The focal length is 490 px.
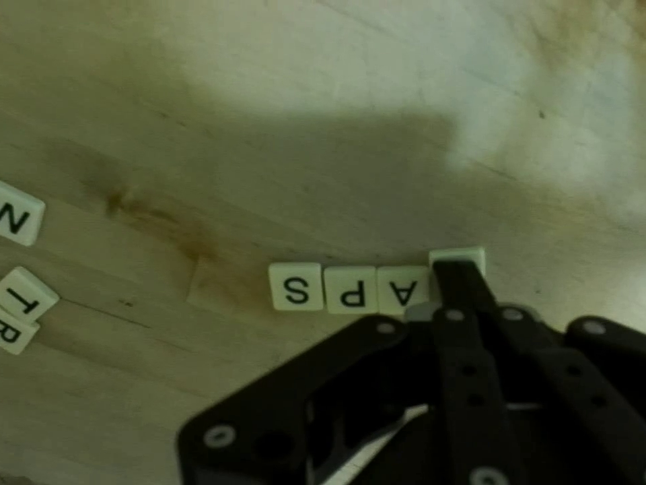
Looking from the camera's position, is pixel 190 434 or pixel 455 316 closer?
pixel 190 434

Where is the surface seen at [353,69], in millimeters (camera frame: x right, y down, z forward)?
(9, -50, 144)

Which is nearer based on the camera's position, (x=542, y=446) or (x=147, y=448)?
(x=542, y=446)

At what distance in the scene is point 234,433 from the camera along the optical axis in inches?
3.43

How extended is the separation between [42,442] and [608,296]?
25.7cm

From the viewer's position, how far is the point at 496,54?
0.136 metres

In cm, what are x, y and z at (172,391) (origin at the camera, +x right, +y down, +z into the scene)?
(-6.4, 6.4, 21.8)

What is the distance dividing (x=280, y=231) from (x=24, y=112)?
0.289ft

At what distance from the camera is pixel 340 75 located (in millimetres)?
145

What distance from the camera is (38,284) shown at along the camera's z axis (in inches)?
7.64

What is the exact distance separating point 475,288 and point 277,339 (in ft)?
0.285

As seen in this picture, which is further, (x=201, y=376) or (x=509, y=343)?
(x=201, y=376)

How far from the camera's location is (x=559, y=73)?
5.37 inches

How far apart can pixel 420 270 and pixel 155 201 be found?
0.094 metres

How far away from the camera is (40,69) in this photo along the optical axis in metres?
0.157

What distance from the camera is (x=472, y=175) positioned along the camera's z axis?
0.154 m

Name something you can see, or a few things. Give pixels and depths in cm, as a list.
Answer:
- block (402,289): 17.5 cm

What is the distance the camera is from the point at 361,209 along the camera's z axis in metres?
0.165
